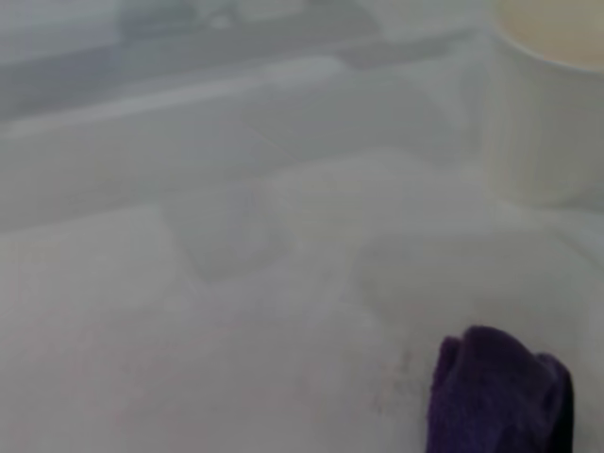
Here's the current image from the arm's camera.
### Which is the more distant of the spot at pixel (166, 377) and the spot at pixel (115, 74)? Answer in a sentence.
Looking at the spot at pixel (166, 377) and the spot at pixel (115, 74), the one further back is the spot at pixel (115, 74).

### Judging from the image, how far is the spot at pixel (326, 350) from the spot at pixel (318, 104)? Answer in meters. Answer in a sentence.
The spot at pixel (326, 350) and the spot at pixel (318, 104) sit about 0.153 meters from each other.

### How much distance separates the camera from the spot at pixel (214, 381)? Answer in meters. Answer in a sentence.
As far as I can tell, the spot at pixel (214, 381) is 0.218 meters from the camera.

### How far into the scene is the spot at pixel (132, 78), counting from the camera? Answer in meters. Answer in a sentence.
The distance from the camera to the spot at pixel (132, 78) comes out to 0.341 meters.

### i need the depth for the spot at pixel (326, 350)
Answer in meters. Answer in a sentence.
The camera is separated from the spot at pixel (326, 350) by 0.226 meters.

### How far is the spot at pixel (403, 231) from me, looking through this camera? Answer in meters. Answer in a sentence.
Seen from the camera, the spot at pixel (403, 231) lies at a depth of 0.263 meters.

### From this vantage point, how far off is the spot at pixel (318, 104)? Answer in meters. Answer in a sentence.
From the viewpoint of this photo, the spot at pixel (318, 104) is 0.322 meters away.

